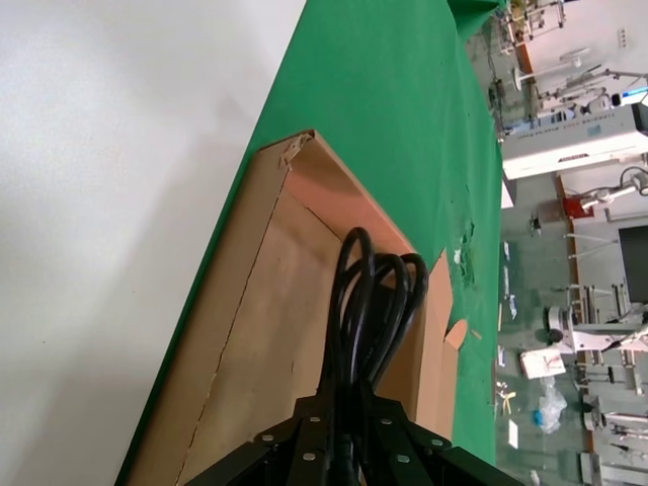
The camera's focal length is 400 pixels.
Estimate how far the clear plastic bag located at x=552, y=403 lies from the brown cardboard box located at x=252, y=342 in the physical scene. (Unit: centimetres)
473.0 cm

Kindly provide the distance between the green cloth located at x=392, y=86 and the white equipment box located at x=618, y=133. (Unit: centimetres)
270.7 cm

